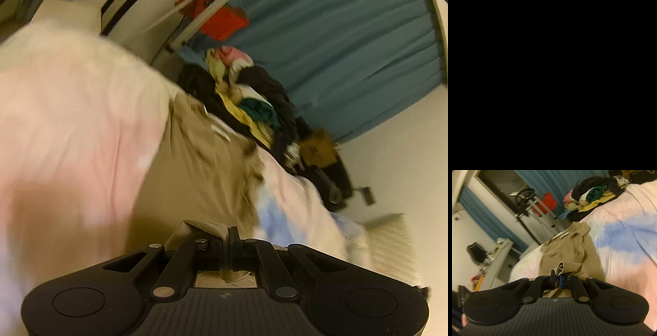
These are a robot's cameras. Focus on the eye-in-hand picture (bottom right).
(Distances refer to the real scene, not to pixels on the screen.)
Q: Based on this photo, what's the distance between pixel x=506, y=315 and pixel x=523, y=218?
A: 68.5 in
Q: How far back from the lens is pixel x=531, y=184?
A: Somewhere near 41.3 in.
Q: From the camera's viewpoint, is pixel x=612, y=275 closer in than pixel x=567, y=205? (Y/N)
A: Y
